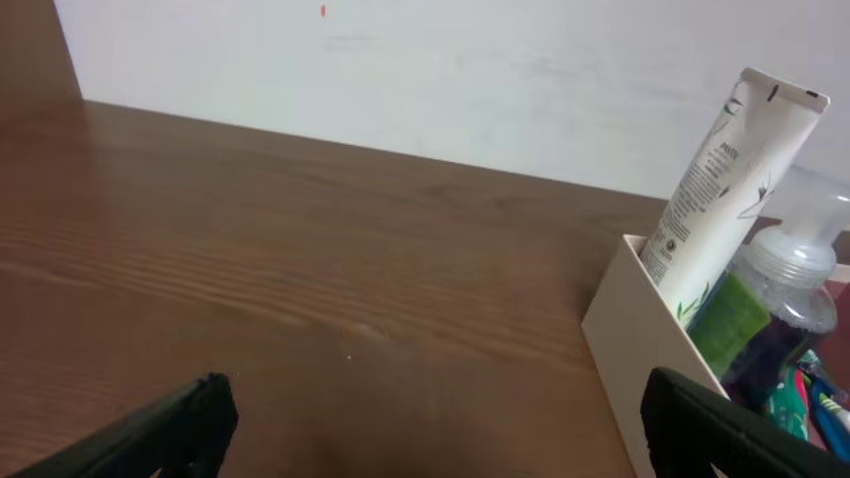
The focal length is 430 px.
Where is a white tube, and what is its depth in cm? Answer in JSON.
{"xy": [763, 126], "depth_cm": 22.5}
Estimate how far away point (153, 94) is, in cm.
60.2
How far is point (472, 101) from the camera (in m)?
0.56
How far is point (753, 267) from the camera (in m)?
0.26
